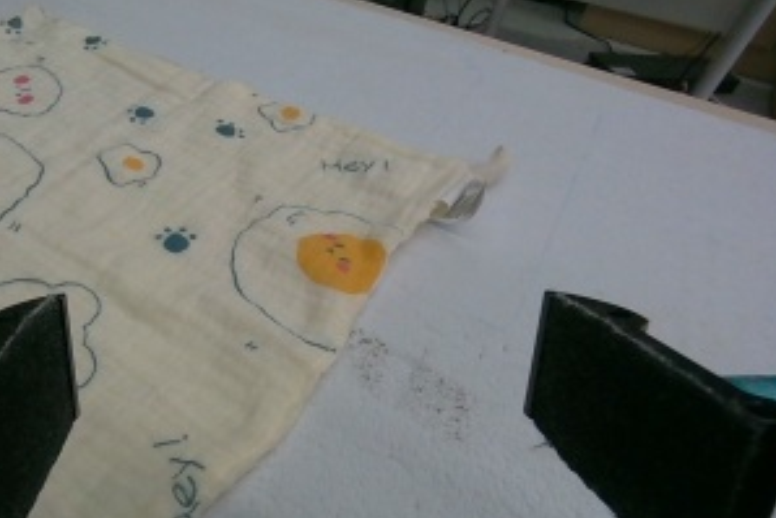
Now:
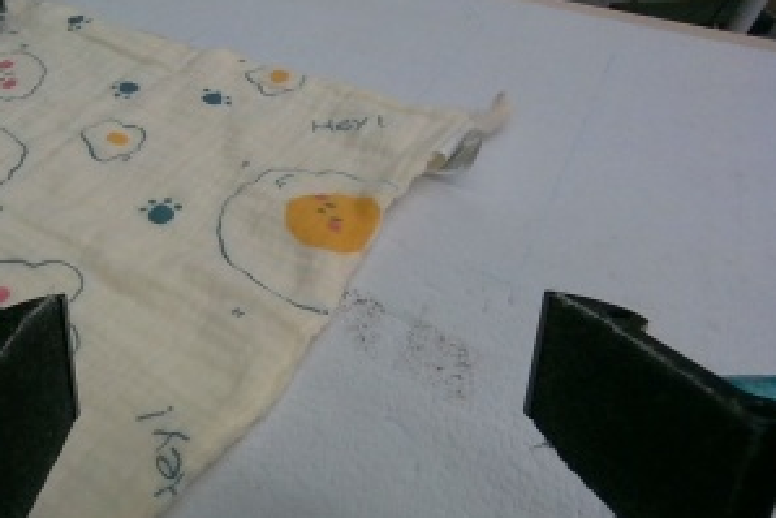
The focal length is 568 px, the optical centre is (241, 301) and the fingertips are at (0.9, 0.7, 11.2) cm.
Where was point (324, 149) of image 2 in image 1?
[333, 189]
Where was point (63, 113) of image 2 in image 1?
[80, 133]
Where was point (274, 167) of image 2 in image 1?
[286, 204]
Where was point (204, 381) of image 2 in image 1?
[218, 411]
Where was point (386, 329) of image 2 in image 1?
[390, 369]
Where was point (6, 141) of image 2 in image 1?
[23, 159]
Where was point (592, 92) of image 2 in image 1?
[582, 151]
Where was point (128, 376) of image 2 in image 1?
[145, 402]
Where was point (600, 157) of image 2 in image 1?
[589, 215]
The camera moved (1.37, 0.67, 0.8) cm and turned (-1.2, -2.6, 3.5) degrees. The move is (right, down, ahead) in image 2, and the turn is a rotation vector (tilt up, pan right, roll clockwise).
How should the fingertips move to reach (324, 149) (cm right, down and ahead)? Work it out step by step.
Same point in image 1: (333, 189)
Lens distortion: small
Corrected for the turn = (333, 189) rotated by (1.2, 2.6, -3.5) degrees = (353, 169)
Disparity in x = 353 - 324 = 29 px
Pixels from centre = 353 - 241 = 112 px
Depth = (focal length * move right - pixels from centre * move ahead) / disparity = (568 * 1.37 - 112 * 0.8) / 29 = (778.16 - 89.6) / 29 = 688.56 / 29 = 23.7 cm
Right of the camera = (x - centre x) * depth / focal length = (324 - 241) * 23.7 / 568 = 3.5 cm
Down from the camera = (y - centre y) * depth / focal length = (149 - 301) * 23.7 / 568 = -6.3 cm
From the fingertips = (right, down, depth) - fingertips = (3.5, -6.3, 23.7) - (0.9, 0.7, 11.2) = (2.6, -7.0, 12.5) cm
Would the fingertips close on that exact spot? no
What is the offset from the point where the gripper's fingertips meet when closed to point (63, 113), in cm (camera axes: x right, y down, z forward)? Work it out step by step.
Same point in image 1: (80, 133)
Lens distortion: small
Corrected for the turn = (80, 133) rotated by (1.2, 2.6, -3.5) degrees = (96, 131)
Disparity in x = 96 - 63 = 33 px
Pixels from centre = 96 - 241 = -145 px
Depth = (focal length * move right - pixels from centre * move ahead) / disparity = (568 * 1.37 - (-145) * 0.8) / 33 = (778.16 - (-116)) / 33 = 894.16 / 33 = 27.1 cm
Right of the camera = (x - centre x) * depth / focal length = (63 - 241) * 27.1 / 568 = -8.5 cm
Down from the camera = (y - centre y) * depth / focal length = (113 - 301) * 27.1 / 568 = -9.0 cm
From the fingertips = (right, down, depth) - fingertips = (-8.5, -9.0, 27.1) - (0.9, 0.7, 11.2) = (-9.4, -9.7, 15.9) cm
Would the fingertips close on that exact spot? no
